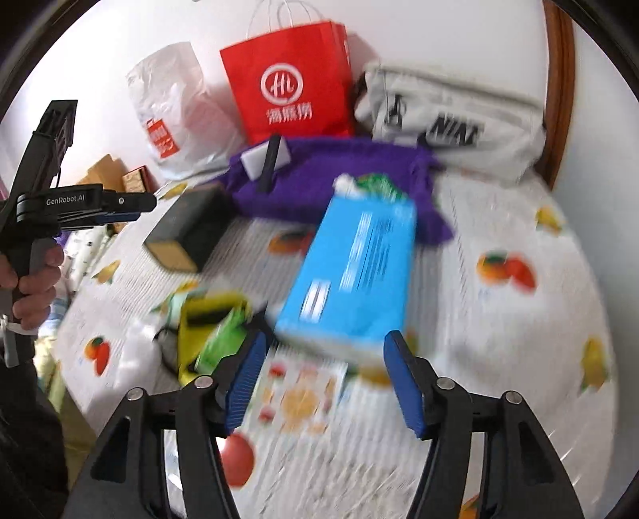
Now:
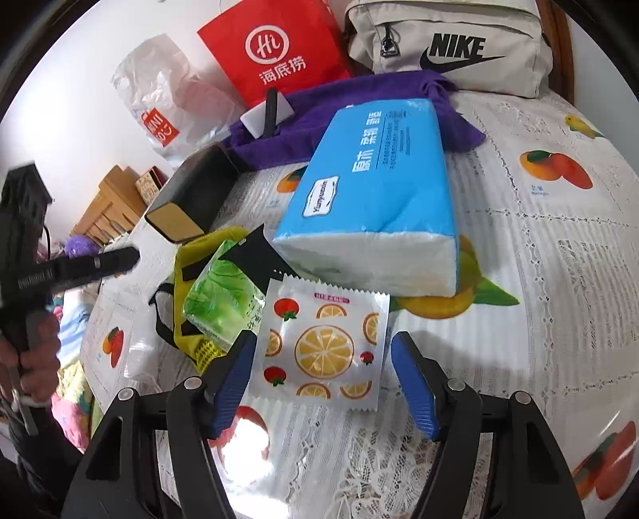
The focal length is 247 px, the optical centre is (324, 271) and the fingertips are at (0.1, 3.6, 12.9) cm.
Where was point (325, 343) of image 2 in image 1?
[303, 398]
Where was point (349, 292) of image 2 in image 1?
[319, 362]
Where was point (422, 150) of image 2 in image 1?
[394, 273]
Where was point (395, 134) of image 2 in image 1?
[377, 251]
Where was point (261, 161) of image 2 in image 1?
[256, 212]
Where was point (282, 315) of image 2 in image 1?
[274, 375]
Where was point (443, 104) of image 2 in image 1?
[426, 200]
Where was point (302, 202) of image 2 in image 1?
[301, 299]
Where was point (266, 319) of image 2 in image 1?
[263, 377]
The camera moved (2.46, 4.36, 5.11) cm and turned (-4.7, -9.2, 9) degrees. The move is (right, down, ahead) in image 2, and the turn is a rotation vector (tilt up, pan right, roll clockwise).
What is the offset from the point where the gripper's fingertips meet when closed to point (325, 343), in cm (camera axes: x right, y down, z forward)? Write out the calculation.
In image 1: (303, 398)
Lens distortion: significant, but it mostly cancels in the depth
Corrected for the turn = (303, 398) rotated by (4.7, 9.2, -9) degrees = (361, 373)
Disparity in x = 361 - 325 = 36 px
Pixels from centre = 361 - 324 = 37 px
Depth = (focal length * move right - pixels from centre * move ahead) / disparity = (247 * 2.46 - 37 * 5.11) / 36 = (607.62 - 189.07) / 36 = 418.55 / 36 = 11.6 cm
Right of the camera = (x - centre x) * depth / focal length = (325 - 324) * 11.6 / 247 = 0.0 cm
Down from the camera = (y - centre y) * depth / focal length = (343 - 271) * 11.6 / 247 = 3.4 cm
Offset = (right, down, depth) - fingertips = (0.0, 3.4, 11.6) - (0.1, 3.6, 12.9) = (-0.1, -0.2, -1.3) cm
If I closed now, would that point be between the fingertips? yes
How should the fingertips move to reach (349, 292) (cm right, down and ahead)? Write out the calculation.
In image 1: (319, 362)
Lens distortion: too large to triangulate
Depth by eye: about 13.0 cm
Right of the camera = (x - centre x) * depth / focal length = (349 - 324) * 13.0 / 247 = 1.3 cm
Down from the camera = (y - centre y) * depth / focal length = (292 - 271) * 13.0 / 247 = 1.1 cm
Offset = (right, down, depth) - fingertips = (1.3, 1.1, 13.0) - (0.1, 3.6, 12.9) = (1.2, -2.5, 0.1) cm
If I closed now, would that point be between the fingertips? no
